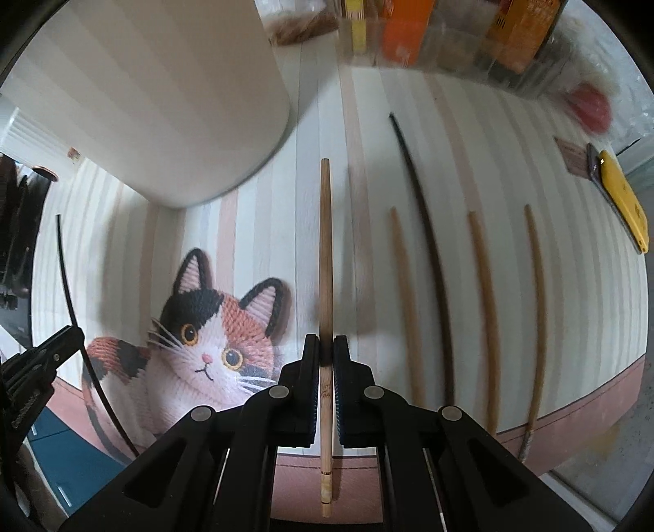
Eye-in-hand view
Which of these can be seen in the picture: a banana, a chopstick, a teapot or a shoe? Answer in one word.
Chopstick
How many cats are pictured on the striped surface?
There is one cat pictured on it.
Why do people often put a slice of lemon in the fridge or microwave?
Lemon helps freshen the air inside and reduce unpleasant smells.
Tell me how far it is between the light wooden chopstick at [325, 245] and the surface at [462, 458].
approx. 4.4 inches
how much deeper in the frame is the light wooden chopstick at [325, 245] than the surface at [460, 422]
approx. 2.7 inches
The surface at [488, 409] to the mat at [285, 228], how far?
approx. 8.1 inches
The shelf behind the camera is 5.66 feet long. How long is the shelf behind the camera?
5.66 feet
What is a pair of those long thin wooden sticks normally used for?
Picking up food
